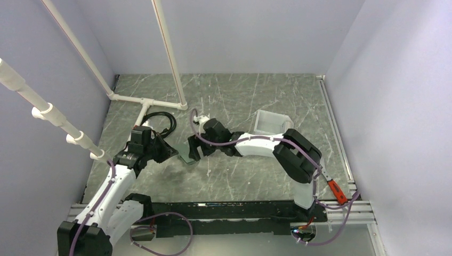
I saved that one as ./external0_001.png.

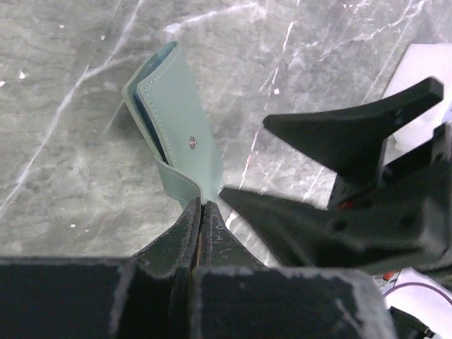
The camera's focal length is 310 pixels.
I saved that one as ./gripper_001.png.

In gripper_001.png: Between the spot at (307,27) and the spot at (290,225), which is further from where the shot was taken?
The spot at (307,27), I'd say.
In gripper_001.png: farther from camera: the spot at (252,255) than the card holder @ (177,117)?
nope
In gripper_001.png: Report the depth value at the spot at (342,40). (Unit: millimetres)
Around 330 millimetres.
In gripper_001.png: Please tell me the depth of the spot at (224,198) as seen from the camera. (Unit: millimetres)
Estimated at 202 millimetres.
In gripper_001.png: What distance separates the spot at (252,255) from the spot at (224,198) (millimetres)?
Somewhere around 121 millimetres.
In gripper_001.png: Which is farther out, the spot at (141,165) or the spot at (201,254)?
The spot at (141,165) lies farther out.
